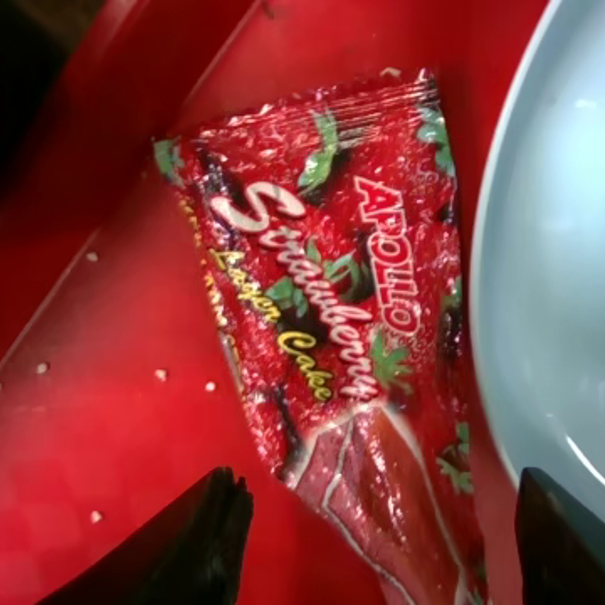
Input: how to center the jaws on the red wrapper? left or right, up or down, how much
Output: Move 13 mm to the left and 48 mm up to align with the red wrapper.
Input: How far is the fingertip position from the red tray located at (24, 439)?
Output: I'd put it at 85 mm.
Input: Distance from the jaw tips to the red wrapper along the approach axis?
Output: Approx. 33 mm.
